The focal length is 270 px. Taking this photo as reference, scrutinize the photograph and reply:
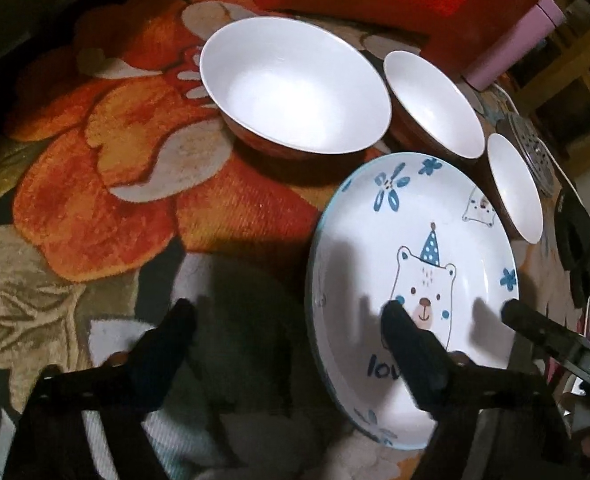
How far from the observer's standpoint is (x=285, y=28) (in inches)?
5.61

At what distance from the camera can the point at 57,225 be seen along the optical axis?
0.115m

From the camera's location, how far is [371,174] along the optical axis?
0.148 m

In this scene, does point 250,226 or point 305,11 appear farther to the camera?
point 305,11

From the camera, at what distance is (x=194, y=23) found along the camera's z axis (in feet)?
0.592

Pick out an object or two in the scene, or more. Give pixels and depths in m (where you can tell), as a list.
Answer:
- round metal perforated lid (534, 148)
- blue bear drawing (413, 286): 0.168 m
- pink cylinder (513, 41)

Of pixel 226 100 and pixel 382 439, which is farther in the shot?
pixel 226 100

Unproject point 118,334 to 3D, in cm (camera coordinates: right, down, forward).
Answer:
(-9.2, 5.1, 11.5)

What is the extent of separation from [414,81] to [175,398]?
293mm

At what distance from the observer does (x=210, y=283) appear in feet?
0.453

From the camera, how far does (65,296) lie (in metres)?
0.109

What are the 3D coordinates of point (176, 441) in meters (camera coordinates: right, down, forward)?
(-0.064, 0.111, 0.108)

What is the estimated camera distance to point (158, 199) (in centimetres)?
13.9

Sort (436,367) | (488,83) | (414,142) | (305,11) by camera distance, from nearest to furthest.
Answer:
(436,367), (414,142), (305,11), (488,83)

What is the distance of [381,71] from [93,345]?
32.8cm

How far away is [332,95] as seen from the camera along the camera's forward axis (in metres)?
0.165

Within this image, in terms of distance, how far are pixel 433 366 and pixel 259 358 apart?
0.093m

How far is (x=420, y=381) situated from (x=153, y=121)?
0.195m
